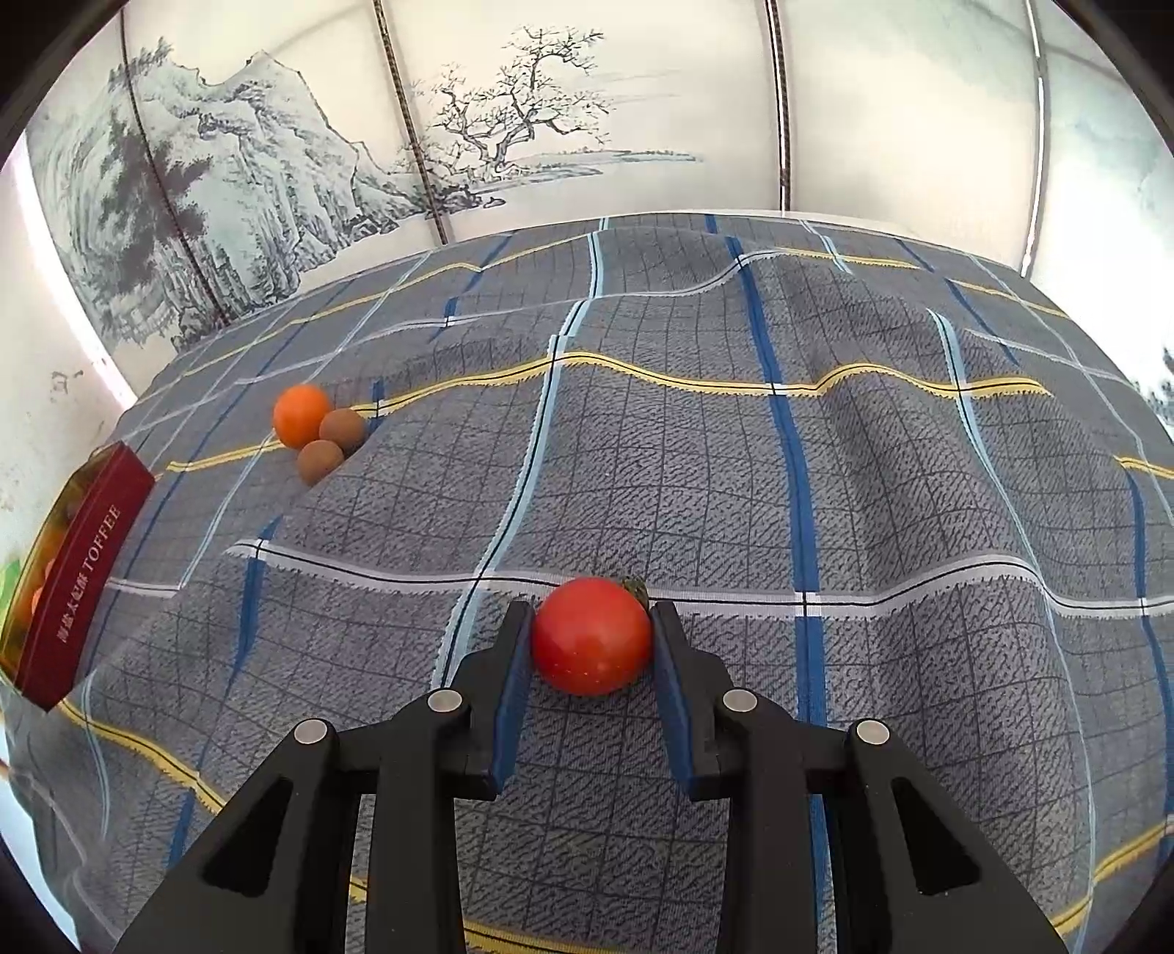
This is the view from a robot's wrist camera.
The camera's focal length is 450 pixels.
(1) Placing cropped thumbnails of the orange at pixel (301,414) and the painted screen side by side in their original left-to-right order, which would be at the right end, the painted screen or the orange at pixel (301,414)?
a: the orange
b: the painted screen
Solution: b
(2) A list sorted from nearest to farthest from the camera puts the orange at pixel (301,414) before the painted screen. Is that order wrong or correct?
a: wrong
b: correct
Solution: b
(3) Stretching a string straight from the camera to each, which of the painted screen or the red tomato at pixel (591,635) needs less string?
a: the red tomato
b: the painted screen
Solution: a
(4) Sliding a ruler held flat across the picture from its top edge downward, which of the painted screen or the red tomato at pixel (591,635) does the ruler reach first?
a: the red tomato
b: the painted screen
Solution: b
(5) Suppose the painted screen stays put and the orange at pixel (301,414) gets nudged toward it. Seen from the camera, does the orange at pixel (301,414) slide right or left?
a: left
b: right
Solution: b
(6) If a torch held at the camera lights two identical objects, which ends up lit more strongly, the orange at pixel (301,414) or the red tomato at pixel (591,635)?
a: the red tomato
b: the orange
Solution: a
